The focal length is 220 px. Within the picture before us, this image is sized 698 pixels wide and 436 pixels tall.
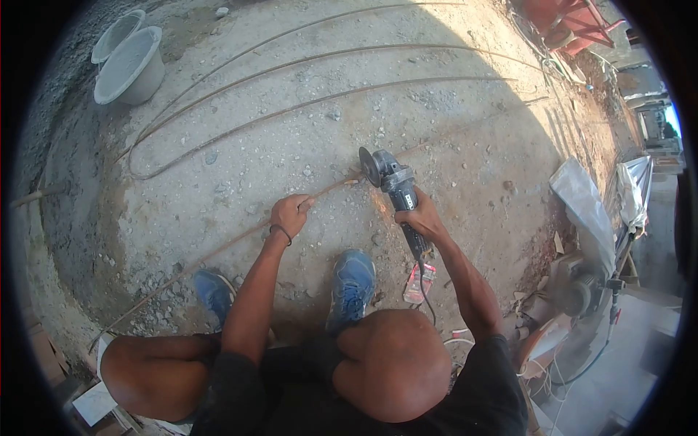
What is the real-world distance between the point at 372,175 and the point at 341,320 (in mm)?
332

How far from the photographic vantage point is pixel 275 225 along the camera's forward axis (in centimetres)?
45.5

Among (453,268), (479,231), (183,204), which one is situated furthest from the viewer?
(479,231)

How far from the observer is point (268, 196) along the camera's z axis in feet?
1.70

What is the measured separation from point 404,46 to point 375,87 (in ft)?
0.72

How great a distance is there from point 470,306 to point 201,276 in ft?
2.06

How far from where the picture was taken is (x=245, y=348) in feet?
0.86

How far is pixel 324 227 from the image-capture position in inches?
21.79

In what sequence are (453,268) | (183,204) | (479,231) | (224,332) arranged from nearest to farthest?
(224,332), (453,268), (183,204), (479,231)

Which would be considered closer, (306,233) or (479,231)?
(306,233)

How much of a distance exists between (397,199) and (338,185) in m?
0.16

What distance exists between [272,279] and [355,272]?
19.3 cm

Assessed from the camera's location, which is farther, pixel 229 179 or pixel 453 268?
pixel 229 179

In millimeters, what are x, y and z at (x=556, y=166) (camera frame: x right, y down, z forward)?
(992, -278, 715)

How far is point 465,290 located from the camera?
379 millimetres

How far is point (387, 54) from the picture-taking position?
542 millimetres

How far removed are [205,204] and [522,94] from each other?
49.65 inches

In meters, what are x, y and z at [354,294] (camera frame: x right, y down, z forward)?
(0.005, 0.163, 0.502)

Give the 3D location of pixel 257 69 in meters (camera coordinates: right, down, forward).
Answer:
(-0.261, -0.423, 0.461)

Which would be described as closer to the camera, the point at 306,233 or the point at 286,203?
the point at 286,203

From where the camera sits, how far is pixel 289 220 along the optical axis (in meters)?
0.45

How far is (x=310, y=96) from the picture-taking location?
1.706ft

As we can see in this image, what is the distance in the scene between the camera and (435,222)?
438 mm
